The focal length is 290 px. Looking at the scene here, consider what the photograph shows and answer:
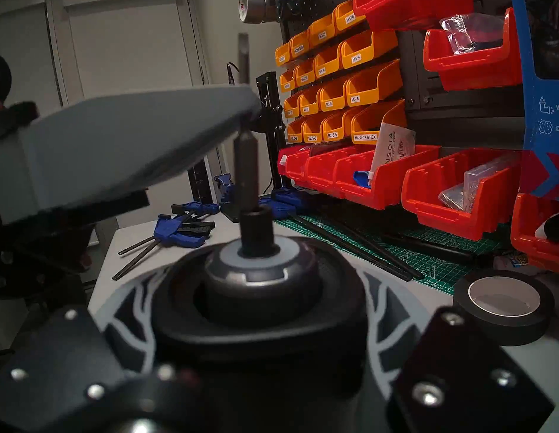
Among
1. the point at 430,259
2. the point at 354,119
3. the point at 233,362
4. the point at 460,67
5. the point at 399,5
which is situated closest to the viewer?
the point at 233,362

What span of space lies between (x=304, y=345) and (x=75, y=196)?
0.232 feet

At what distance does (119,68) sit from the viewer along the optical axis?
1972mm

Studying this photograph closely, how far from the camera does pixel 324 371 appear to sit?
0.073 m

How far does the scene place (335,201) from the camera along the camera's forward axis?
72.0 cm

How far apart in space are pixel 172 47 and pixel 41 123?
255.6cm

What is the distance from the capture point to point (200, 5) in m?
1.912

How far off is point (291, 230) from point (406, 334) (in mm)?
570

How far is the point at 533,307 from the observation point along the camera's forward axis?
27.3 cm

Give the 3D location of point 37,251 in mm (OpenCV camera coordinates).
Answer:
(-86, 14, 90)

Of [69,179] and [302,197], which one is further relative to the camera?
[302,197]

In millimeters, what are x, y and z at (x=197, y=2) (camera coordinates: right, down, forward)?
(-632, -1663, 1945)

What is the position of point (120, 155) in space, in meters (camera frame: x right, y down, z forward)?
(-0.041, -0.015, 0.069)

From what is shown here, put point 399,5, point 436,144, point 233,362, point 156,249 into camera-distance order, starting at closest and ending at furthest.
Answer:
point 233,362, point 399,5, point 436,144, point 156,249

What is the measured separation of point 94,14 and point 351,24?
2348mm

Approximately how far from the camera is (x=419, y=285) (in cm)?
39.1

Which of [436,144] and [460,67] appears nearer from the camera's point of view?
[460,67]

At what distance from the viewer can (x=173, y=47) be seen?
209.3 centimetres

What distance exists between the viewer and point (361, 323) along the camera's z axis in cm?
7.6

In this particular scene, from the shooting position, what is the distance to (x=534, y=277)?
1.093 ft

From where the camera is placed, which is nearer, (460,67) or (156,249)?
(460,67)

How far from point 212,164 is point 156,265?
1959 millimetres

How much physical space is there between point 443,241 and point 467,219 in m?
0.215
